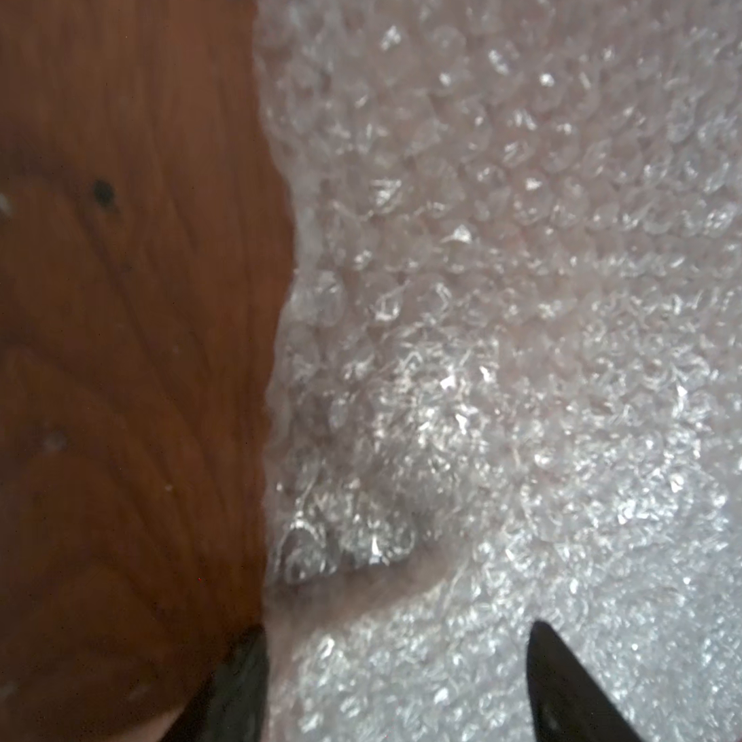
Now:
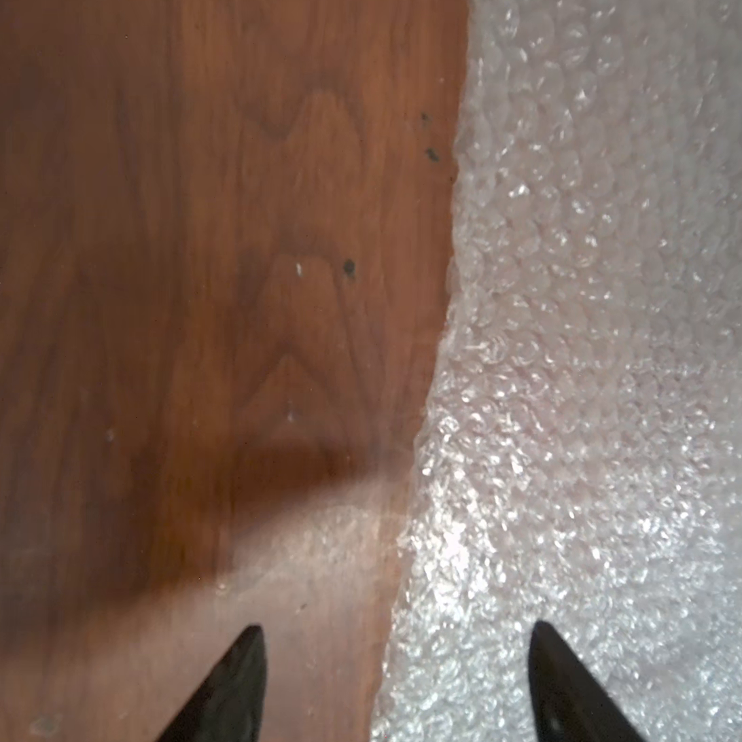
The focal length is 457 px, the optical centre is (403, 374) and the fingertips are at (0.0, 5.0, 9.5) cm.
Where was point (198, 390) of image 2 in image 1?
out of view
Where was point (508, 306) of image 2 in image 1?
[399, 233]
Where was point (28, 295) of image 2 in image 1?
out of view
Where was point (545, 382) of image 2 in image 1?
[469, 345]
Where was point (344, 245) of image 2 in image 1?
[84, 155]
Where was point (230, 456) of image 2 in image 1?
out of view
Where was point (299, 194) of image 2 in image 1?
out of view
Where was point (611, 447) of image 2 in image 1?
[577, 418]
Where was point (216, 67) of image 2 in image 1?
out of view
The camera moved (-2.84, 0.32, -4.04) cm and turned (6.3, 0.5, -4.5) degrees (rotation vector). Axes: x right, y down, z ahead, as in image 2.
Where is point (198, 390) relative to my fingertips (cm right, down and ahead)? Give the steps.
Same point in image 1: out of view, so can't triangulate
Depth by eye ≈ 9.8 cm
Right of the camera = (x − centre x) × depth / focal length = (198 − 403) × 9.8 / 457 = -4.4 cm
Down from the camera = (y − centre y) × depth / focal length = (390 − 374) × 9.8 / 457 = 0.3 cm
Offset = (right, down, depth) − fingertips = (-4.4, 0.3, 9.8) − (0.0, 5.0, 9.5) = (-4.4, -4.7, 0.3) cm
Would closing now pinch that exact spot? no
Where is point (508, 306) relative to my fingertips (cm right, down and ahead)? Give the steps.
Same point in image 1: (399, 233)
Lens distortion: small
Corrected for the turn = (399, 233) rotated by (-6.3, -0.5, 4.5) degrees = (404, 286)
Shift in x = 404 − 508 = -104 px
Pixels from centre = 404 − 403 = 1 px
Depth = (focal length × move right − pixels from centre × move ahead) / shift = (457 × (-2.84) − 1 × (-4.04)) / (-104) = (-1297.88 − (-4.04)) / (-104) = -1293.84 / (-104) = 12.4 cm
Right of the camera ≈ 2.9 cm
Down from the camera ≈ -1.7 cm
Offset = (right, down, depth) − fingertips = (2.9, -1.7, 12.4) − (0.0, 5.0, 9.5) = (2.9, -6.7, 2.9) cm
Would closing now pinch that exact spot? no
